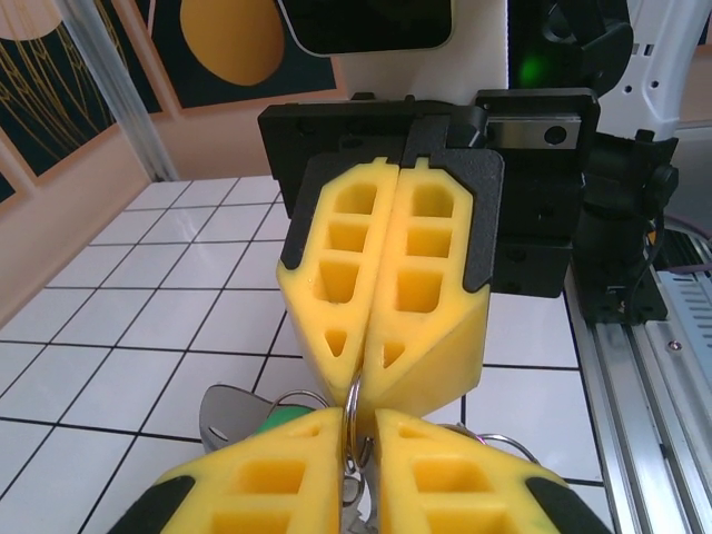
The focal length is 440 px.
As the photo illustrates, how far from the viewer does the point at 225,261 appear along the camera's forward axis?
1.979 ft

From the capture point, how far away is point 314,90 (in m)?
0.751

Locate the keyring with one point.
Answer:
(353,403)

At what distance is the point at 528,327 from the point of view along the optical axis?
426mm

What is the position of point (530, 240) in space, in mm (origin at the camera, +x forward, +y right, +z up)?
(146, 59, 10)

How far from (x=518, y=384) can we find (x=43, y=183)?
2.424 feet

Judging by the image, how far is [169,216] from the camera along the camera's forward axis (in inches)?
28.95

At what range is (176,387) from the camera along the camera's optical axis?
44.9 cm

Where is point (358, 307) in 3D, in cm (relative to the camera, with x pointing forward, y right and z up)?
(9.8, 0.1, -0.8)

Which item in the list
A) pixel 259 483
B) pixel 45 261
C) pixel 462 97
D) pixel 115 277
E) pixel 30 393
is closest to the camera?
pixel 259 483

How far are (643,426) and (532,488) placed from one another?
351 mm

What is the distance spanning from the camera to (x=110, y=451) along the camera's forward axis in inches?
15.96

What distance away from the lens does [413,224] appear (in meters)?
0.106

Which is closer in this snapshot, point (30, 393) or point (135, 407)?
point (135, 407)

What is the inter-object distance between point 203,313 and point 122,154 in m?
0.489

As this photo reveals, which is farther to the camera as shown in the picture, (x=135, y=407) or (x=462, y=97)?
(x=135, y=407)

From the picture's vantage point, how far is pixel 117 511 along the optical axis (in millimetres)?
361

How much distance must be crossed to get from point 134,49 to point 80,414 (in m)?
0.633
